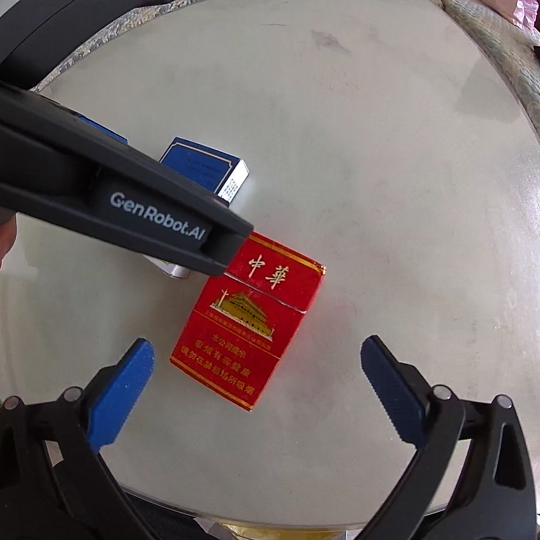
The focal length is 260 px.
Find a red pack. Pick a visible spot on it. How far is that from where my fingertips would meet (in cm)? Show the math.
Where the fingertips would meet: pixel (262, 339), depth ~ 12.9 cm
Red pack: pixel (246, 316), depth ~ 13.3 cm
Forward = object depth - fingertip depth = 13.3 - 12.9 = 0.4 cm
Right of the fingertips ~ -0.8 cm
Down from the fingertips ~ -1.2 cm
Straight-line distance = sqrt(forward**2 + right**2 + down**2) = sqrt(0.4**2 + (-0.8)**2 + (-1.2)**2) = 1.5 cm
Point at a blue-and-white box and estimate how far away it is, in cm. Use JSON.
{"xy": [221, 172], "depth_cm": 15.2}
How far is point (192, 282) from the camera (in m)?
0.168
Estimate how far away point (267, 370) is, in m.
0.127
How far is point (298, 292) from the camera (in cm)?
12.9
